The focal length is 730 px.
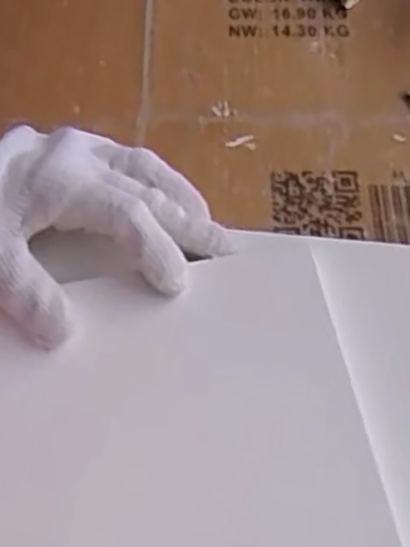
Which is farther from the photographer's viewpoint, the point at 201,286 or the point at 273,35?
the point at 273,35

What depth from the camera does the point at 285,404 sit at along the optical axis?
367mm

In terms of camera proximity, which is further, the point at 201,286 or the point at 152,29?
the point at 152,29

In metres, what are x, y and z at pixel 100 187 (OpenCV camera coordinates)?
(-0.052, -0.043, 0.361)

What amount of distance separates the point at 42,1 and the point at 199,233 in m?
0.213

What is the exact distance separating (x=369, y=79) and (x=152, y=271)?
0.196m

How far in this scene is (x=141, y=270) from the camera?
14.74 inches

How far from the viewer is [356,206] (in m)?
0.418

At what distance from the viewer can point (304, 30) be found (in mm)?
465

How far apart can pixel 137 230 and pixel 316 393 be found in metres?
0.115

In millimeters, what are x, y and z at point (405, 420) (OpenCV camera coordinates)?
(96, 69, 367)

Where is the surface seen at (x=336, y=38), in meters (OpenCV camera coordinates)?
(0.084, -0.151, 0.460)

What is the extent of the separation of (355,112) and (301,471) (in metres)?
0.210

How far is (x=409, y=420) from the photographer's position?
368mm

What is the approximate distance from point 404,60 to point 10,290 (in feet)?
0.917

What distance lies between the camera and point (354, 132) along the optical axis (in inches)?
17.20

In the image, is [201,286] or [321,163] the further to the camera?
[321,163]

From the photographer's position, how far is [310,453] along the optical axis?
0.361m

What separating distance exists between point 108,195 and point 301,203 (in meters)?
0.120

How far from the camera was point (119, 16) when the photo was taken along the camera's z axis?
0.461 meters

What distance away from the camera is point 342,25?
0.461 meters
